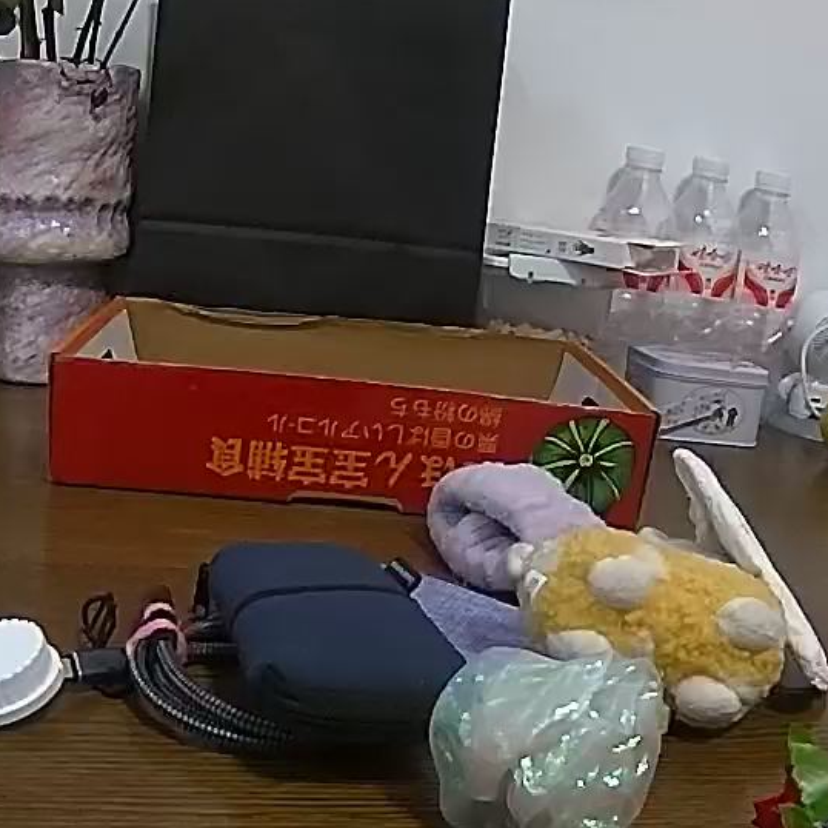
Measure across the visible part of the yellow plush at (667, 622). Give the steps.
True size ≈ 10.2 cm
Endpoints: (531, 552), (776, 678)
Size in the image = √((776 − 531)² + (678 − 552)²) = 276 px
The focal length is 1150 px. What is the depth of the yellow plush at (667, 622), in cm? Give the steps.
Distance = focal length × true size ÷ size in the image = 1150 × 10.2 ÷ 276 = 42.5 cm
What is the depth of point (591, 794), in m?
0.31
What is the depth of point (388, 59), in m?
0.76
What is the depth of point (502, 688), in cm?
32.2
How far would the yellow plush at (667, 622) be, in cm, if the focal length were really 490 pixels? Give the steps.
Distance = focal length × true size ÷ size in the image = 490 × 10.2 ÷ 276 = 18.1 cm
